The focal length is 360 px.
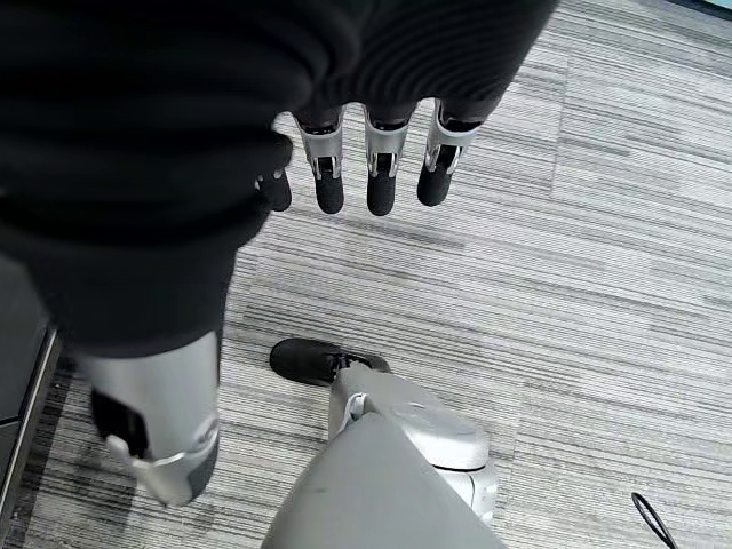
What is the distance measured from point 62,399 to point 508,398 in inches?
26.78

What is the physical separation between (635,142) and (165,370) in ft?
2.769

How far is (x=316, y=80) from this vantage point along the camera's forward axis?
0.211ft

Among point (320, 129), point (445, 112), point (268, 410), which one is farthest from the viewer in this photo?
point (268, 410)

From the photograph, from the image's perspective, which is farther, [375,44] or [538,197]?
[538,197]

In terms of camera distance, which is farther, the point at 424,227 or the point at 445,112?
the point at 424,227

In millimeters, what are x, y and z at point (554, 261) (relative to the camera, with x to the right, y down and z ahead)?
(347, -48, 609)

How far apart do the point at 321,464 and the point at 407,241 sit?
483 millimetres

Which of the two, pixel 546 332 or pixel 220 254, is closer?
pixel 220 254

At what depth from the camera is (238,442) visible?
55.3 centimetres

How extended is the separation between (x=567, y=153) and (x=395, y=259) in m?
0.363

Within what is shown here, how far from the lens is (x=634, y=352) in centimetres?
59.1

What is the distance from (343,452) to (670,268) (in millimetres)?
716

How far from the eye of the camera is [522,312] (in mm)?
593

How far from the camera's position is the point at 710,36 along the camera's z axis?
2.239 ft

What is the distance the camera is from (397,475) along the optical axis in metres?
0.157

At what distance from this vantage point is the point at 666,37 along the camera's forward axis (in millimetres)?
679

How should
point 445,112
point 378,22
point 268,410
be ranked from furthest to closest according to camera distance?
1. point 268,410
2. point 445,112
3. point 378,22

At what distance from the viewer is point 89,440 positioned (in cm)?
53.8

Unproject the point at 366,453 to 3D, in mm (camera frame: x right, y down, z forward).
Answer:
(9, 79, 175)

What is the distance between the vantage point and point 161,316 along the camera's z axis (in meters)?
0.062

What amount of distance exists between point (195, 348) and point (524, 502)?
65.8 centimetres

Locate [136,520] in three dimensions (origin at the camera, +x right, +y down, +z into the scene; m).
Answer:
(-0.308, 0.339, 0.529)
